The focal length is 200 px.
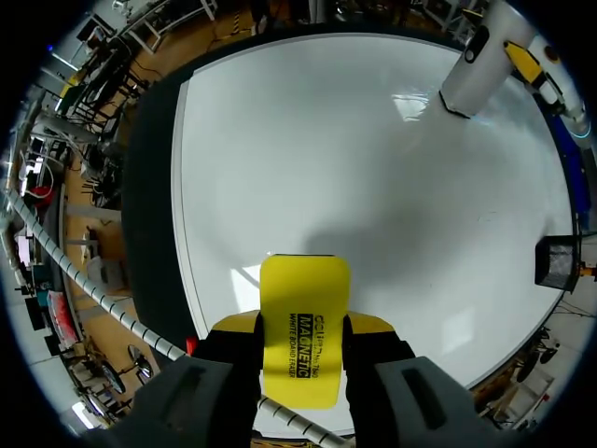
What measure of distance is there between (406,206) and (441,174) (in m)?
0.062

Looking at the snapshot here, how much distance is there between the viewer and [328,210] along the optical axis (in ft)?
0.577

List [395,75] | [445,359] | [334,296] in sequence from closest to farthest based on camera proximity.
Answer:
[334,296], [445,359], [395,75]

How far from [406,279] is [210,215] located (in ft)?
0.673

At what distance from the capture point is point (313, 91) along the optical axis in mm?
184

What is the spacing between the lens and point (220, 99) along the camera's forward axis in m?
0.196

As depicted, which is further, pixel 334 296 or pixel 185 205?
pixel 185 205

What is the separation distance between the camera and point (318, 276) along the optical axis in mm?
94

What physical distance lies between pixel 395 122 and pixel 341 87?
7.4 cm

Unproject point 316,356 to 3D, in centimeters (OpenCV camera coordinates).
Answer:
(0.7, 6.6, 8.7)

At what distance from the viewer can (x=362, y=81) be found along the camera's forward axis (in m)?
0.180

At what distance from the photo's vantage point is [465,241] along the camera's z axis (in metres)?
0.160

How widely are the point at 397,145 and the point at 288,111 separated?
4.76 inches

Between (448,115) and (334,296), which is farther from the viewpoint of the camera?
(448,115)

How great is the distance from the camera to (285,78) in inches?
7.43

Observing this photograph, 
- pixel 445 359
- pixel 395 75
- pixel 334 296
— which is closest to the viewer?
pixel 334 296

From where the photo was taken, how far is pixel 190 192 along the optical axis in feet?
0.626

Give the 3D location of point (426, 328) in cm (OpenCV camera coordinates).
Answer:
(13.1, 10.6, 15.9)

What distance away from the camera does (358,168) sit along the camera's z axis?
0.575 feet

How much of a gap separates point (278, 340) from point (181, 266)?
15.9cm

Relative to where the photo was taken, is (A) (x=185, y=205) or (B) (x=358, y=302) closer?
(B) (x=358, y=302)

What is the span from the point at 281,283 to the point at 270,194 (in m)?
0.108

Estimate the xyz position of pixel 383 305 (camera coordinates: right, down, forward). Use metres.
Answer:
(0.077, 0.073, 0.166)
